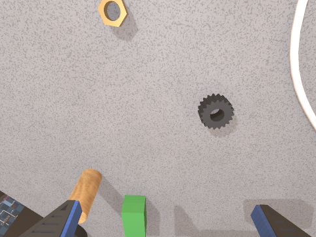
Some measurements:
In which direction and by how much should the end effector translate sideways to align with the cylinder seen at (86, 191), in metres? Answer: left: 0.084 m
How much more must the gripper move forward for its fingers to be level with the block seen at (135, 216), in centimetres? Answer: ~7.0 cm
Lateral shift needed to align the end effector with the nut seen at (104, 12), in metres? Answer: left: 0.047 m
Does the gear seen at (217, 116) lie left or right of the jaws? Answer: right
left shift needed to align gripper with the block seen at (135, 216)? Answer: yes
